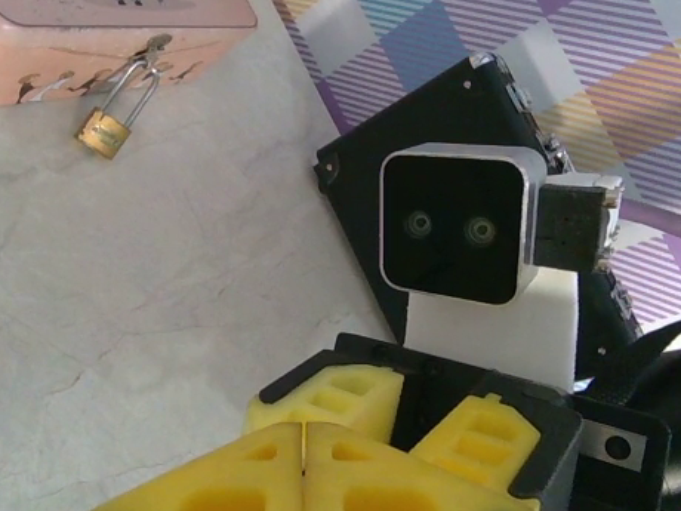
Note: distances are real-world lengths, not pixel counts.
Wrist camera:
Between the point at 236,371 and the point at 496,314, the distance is 11.5 inches.
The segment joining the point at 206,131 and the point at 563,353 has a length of 16.1 inches.
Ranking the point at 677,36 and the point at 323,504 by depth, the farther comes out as the point at 677,36.
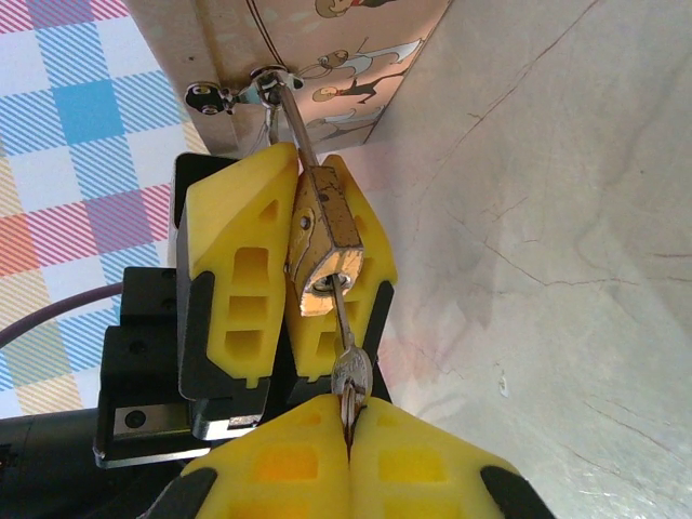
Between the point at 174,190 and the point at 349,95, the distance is 3.3 inches.
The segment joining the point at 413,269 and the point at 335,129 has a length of 3.2 inches.
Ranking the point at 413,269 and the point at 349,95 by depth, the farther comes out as the point at 413,269.
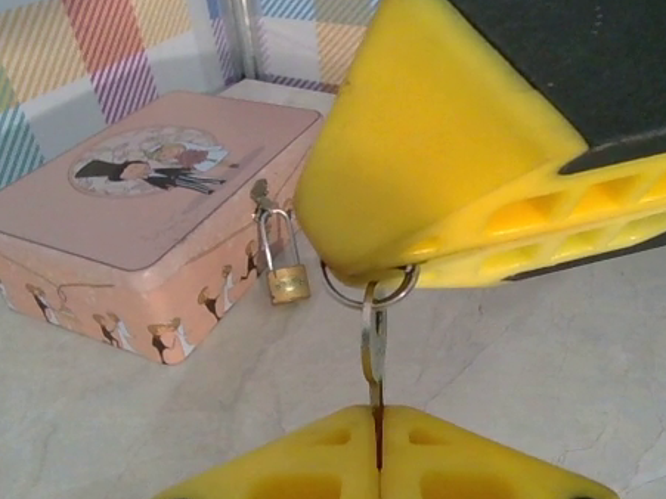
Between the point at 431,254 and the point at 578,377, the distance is 13.3 inches.
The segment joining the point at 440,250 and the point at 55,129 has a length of 26.3 inches.
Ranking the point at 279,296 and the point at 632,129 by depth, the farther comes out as the point at 279,296.
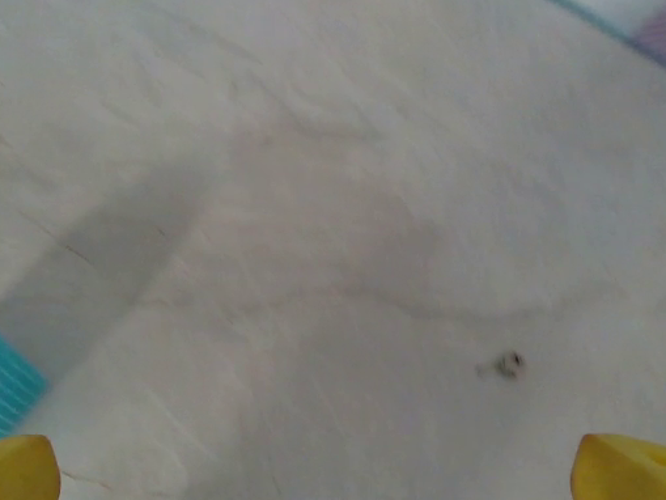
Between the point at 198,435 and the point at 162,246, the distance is 3.8 inches.
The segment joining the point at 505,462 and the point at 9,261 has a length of 11.2 inches.
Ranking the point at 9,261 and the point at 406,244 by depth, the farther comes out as the point at 406,244.
